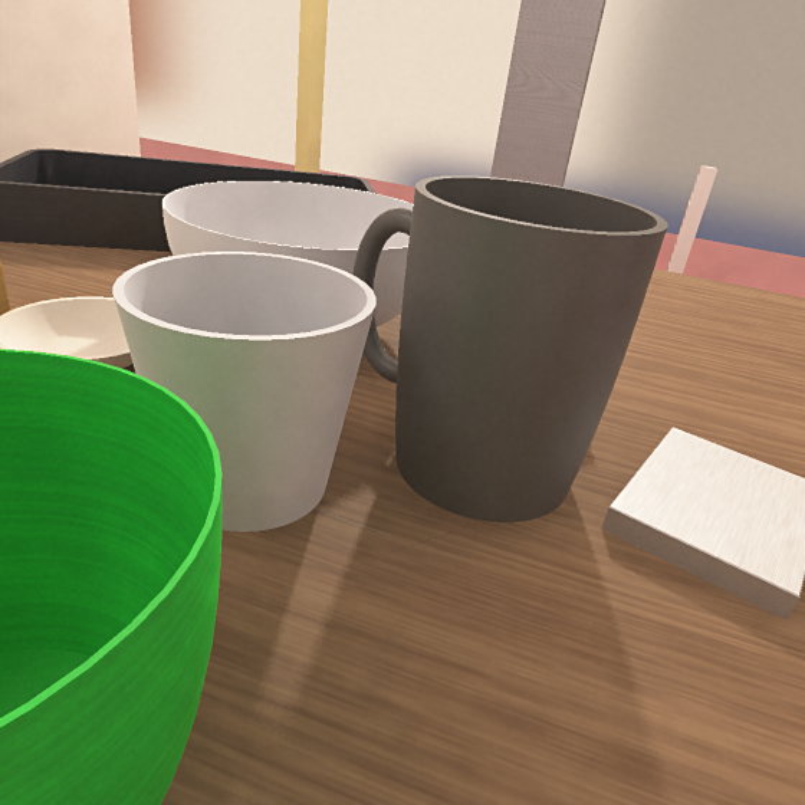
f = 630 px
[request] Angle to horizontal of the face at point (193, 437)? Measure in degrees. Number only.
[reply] 89
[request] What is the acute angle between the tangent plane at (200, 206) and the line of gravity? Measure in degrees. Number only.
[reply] 7
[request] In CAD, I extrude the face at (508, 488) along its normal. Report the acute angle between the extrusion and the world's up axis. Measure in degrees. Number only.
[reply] 84
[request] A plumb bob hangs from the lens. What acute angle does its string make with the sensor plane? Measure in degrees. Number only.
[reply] 29
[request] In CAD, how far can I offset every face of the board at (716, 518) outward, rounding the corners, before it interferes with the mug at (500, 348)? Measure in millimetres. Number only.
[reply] 17
